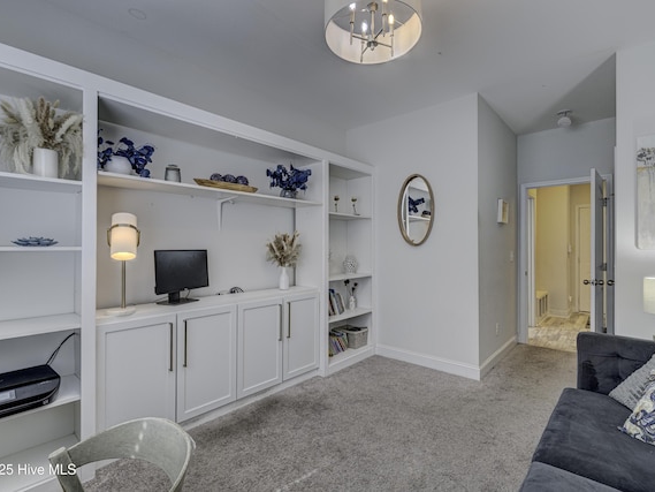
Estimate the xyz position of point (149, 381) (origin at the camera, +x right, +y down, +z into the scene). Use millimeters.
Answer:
(-1122, 857, 2176)

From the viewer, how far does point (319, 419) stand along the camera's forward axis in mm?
2508

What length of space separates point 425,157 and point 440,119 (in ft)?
1.33

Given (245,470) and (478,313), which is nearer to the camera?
(245,470)

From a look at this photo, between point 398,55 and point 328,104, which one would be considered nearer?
point 398,55

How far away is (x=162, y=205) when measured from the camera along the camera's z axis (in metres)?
2.66

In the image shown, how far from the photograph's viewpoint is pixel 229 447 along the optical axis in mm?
2183

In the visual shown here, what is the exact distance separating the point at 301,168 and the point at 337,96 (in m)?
0.80

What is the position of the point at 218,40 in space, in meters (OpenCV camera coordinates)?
(-0.79, -1.50, 2.50)

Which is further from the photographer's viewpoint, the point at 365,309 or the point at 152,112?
the point at 365,309

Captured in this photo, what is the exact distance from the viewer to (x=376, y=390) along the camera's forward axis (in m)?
3.02

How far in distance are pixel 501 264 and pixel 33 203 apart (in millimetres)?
4167

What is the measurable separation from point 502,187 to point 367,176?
1576 millimetres

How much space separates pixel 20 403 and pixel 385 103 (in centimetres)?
356

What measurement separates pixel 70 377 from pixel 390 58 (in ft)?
8.92

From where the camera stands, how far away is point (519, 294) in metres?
4.35

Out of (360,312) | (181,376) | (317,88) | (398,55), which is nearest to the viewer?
(398,55)

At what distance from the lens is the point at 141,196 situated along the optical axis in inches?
100.0

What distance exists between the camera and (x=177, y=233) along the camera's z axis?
2740 mm

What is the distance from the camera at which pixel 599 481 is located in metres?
1.23

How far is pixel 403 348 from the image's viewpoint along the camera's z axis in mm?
3789

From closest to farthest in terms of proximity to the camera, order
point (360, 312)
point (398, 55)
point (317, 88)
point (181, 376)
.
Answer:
1. point (398, 55)
2. point (181, 376)
3. point (317, 88)
4. point (360, 312)

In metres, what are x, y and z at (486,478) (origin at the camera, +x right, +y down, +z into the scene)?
(0.89, 1.29, 1.85)
